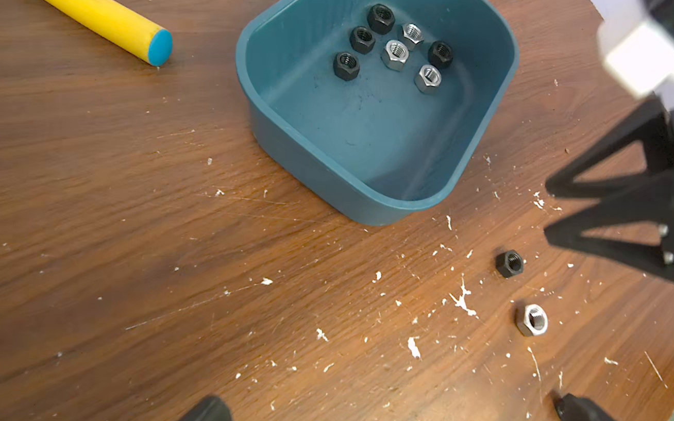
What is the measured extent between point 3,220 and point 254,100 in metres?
0.149

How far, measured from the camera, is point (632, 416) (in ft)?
0.904

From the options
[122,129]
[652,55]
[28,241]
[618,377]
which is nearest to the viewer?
[652,55]

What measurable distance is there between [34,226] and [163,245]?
6.4 centimetres

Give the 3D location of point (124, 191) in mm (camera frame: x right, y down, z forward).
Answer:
(-130, -11, 244)

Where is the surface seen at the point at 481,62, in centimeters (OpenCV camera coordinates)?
(15.2, -14.4, 34.1)

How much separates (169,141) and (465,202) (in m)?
0.240

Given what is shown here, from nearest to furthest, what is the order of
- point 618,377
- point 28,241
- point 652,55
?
1. point 652,55
2. point 28,241
3. point 618,377

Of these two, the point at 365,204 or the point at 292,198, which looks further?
the point at 292,198

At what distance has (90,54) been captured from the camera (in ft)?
0.889

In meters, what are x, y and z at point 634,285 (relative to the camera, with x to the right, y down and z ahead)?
(0.321, 0.076, 0.329)

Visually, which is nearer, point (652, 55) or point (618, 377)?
point (652, 55)

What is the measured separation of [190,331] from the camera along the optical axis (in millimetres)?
224

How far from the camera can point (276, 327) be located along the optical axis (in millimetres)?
235

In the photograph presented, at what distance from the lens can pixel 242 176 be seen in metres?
0.265

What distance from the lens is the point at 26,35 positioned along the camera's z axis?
265 mm

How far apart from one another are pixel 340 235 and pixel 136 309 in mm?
131

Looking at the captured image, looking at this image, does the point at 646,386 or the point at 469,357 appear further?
the point at 646,386

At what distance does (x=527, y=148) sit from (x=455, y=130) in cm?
10.4

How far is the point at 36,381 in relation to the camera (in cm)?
20.2

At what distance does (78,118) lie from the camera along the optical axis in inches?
10.00

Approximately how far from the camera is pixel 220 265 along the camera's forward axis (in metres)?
0.241

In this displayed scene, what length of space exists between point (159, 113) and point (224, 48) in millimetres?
75
